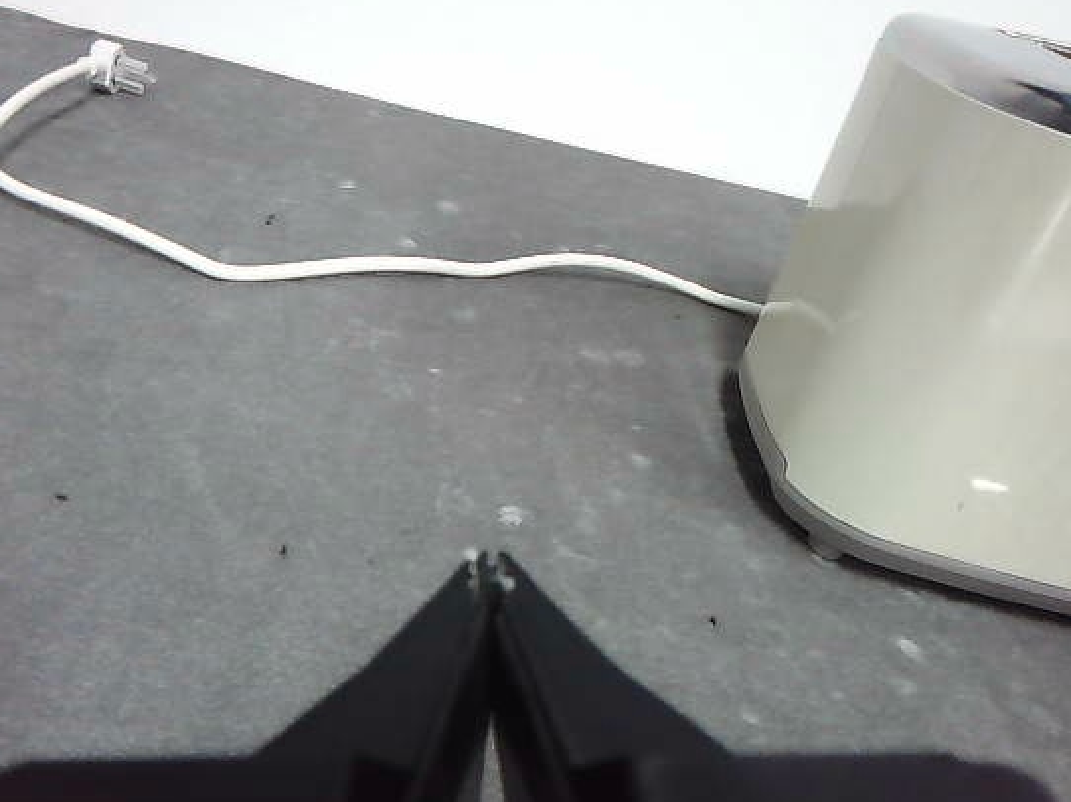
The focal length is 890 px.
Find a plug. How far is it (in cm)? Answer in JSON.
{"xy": [115, 74], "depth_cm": 60.7}
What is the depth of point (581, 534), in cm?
34.0
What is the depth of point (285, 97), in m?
0.703
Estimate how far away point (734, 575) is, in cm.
33.8
